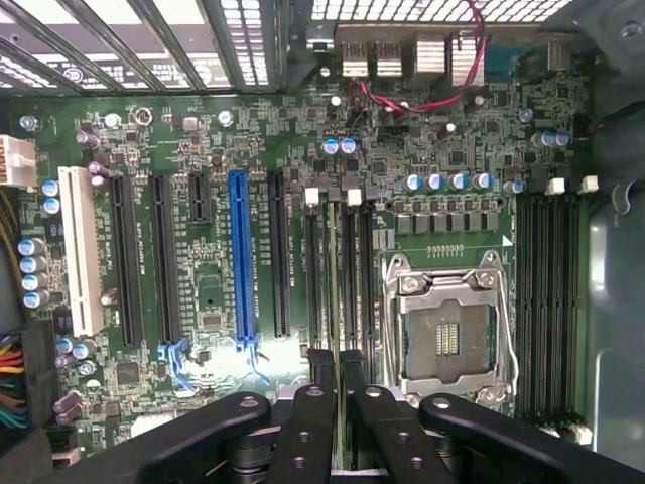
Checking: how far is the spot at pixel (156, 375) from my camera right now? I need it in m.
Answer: The spot at pixel (156, 375) sits 0.222 meters from the camera.
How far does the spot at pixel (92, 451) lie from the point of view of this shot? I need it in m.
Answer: The spot at pixel (92, 451) is at a depth of 0.222 meters.
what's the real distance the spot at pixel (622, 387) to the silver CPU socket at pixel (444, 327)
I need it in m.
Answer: The Euclidean distance from the spot at pixel (622, 387) to the silver CPU socket at pixel (444, 327) measures 0.105 meters.
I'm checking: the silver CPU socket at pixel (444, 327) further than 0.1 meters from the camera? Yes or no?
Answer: Yes.
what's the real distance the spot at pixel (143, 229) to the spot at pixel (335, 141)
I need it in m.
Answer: The distance separating the spot at pixel (143, 229) and the spot at pixel (335, 141) is roughly 0.114 meters.
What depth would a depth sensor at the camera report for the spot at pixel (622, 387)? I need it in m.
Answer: The distance from the camera to the spot at pixel (622, 387) is 0.224 meters.
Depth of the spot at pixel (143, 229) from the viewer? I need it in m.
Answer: Seen from the camera, the spot at pixel (143, 229) lies at a depth of 0.214 meters.
